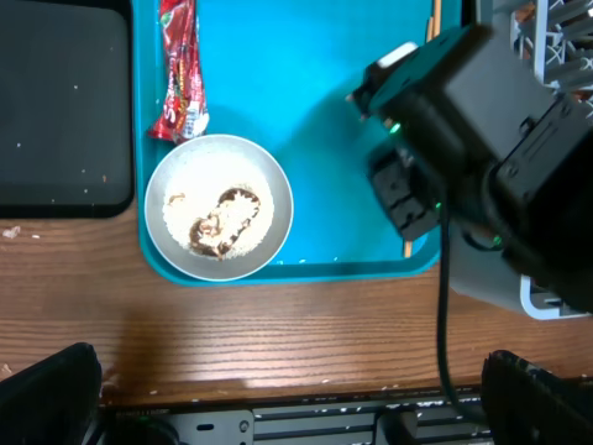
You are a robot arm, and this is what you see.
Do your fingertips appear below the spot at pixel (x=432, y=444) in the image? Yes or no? No
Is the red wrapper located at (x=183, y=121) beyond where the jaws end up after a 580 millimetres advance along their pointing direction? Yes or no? No
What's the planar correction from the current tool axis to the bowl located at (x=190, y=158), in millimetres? Left by 86 millimetres, down by 28 millimetres
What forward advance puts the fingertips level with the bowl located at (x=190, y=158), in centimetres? 26.0 centimetres
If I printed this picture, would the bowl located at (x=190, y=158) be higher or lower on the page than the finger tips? Higher
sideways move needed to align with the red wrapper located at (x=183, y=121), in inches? Left by 3.4 inches
